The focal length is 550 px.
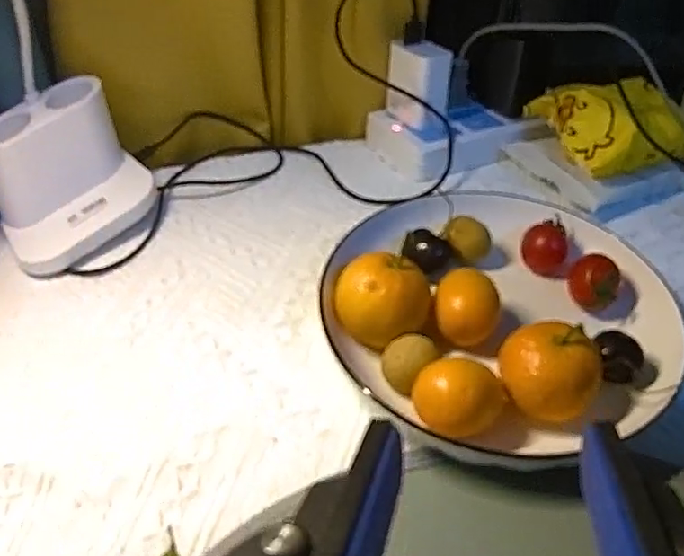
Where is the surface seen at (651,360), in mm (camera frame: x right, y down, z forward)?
(148, 40, 234)

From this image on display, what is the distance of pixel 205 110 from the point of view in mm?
389

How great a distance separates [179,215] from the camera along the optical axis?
34.8 cm

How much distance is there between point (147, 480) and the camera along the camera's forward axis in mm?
206

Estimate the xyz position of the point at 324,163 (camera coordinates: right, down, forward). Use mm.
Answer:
(-15, -81, 388)

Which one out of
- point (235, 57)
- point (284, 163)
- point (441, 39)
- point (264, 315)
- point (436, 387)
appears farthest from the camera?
point (441, 39)

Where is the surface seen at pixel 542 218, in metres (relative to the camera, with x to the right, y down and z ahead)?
(0.117, -0.036, 0.308)

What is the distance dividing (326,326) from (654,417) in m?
0.140

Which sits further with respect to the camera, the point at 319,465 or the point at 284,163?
the point at 284,163

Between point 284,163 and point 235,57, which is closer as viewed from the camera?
point 235,57

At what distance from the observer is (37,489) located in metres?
0.197

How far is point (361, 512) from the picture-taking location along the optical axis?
0.290 feet

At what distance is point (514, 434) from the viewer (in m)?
0.214

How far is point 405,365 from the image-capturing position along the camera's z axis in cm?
22.3

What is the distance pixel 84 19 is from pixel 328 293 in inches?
9.80

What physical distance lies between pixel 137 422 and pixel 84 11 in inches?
10.04

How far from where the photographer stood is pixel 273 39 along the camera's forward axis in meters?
0.364

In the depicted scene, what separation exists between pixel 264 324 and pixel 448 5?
321 millimetres

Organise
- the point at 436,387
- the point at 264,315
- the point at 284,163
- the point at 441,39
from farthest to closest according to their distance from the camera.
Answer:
the point at 441,39
the point at 284,163
the point at 264,315
the point at 436,387

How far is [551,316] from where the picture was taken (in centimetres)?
27.0

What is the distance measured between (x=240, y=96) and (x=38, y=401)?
0.252 m

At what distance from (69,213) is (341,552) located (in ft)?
1.016

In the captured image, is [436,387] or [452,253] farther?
[452,253]
